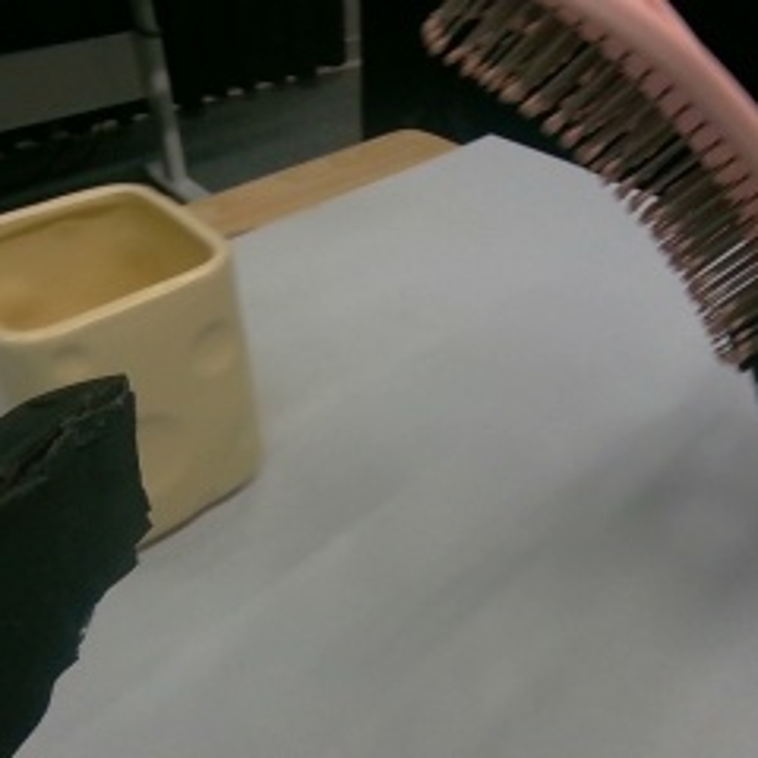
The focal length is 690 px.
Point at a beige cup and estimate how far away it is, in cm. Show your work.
Position in the image: (86, 288)
Edge pixels: (44, 204), (210, 502)
Size in the image = sqrt((210 - 44)^2 + (502 - 204)^2) = 341 px
Actual size: about 12.9 cm
Distance = focal length * actual size / size in the image = 690 * 12.9 / 341 = 26.1 cm
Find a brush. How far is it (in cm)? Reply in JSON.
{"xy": [601, 67], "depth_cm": 14.5}
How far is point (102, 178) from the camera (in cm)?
184.8
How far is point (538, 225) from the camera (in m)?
0.484
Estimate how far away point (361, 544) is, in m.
0.278
